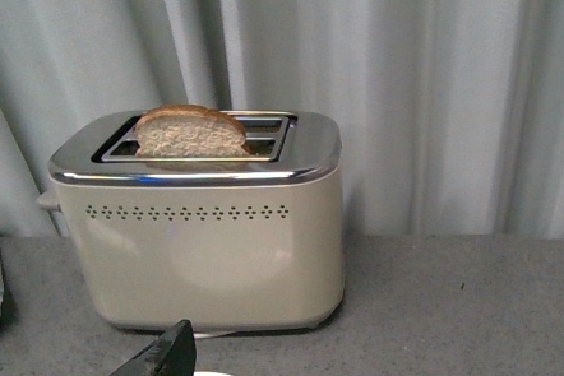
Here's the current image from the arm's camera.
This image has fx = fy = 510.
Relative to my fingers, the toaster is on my left.
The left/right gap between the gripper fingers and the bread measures 14 cm left.
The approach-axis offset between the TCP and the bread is 33 cm.
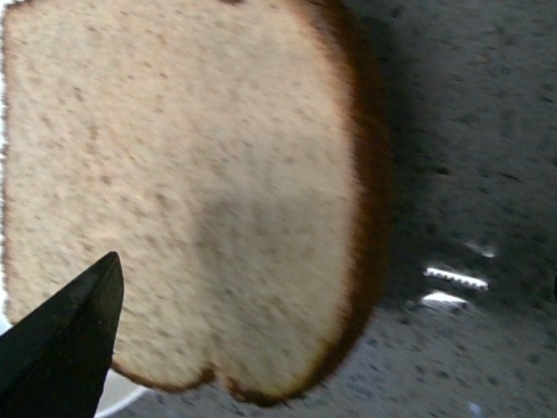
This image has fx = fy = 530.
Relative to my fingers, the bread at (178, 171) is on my left.
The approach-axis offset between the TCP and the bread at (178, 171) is 3 cm.
